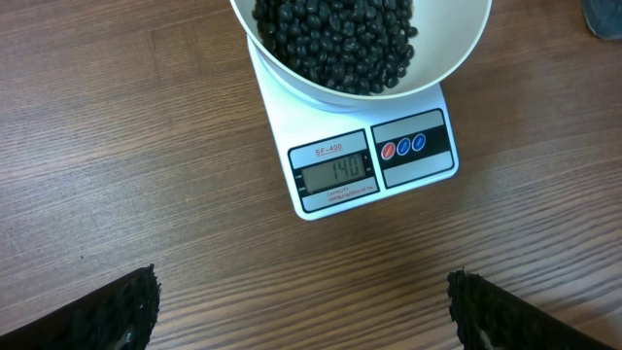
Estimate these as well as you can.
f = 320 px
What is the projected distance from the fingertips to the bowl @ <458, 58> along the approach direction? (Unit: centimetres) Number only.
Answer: 13.2
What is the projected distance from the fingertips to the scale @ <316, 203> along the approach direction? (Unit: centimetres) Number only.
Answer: 15.4
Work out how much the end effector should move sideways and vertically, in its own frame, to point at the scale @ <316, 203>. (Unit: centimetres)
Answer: right by 0.4, down by 6.4
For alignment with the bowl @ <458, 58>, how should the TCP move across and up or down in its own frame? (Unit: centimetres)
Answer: right by 9.0, up by 5.2
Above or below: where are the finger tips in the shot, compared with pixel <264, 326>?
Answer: above
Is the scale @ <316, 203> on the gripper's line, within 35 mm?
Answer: no
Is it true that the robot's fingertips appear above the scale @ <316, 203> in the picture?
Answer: no
